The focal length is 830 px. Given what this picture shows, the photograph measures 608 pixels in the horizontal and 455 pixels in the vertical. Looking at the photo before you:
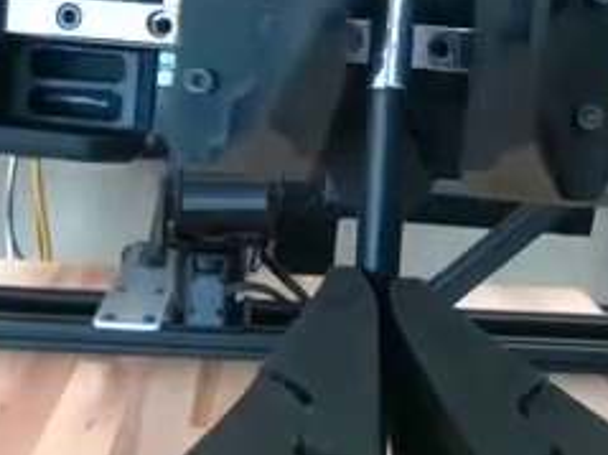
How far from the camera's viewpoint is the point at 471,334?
0.286ft

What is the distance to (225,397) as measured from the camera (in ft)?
1.862

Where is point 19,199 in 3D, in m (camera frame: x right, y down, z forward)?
(-0.416, -0.042, 1.207)

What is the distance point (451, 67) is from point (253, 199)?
1.479 feet

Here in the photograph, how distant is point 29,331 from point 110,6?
18.91 inches

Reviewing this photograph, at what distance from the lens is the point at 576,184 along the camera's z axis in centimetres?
15.5

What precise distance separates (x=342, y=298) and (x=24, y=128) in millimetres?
116

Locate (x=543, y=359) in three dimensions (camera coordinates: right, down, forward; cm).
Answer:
(18.1, 9.9, 63.1)

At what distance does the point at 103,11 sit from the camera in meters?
0.175

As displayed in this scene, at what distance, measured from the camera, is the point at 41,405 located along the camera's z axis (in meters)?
0.542

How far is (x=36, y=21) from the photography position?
6.94 inches

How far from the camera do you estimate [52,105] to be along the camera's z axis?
18.8 cm

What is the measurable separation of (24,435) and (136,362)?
0.113 meters

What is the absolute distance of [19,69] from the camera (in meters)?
0.187
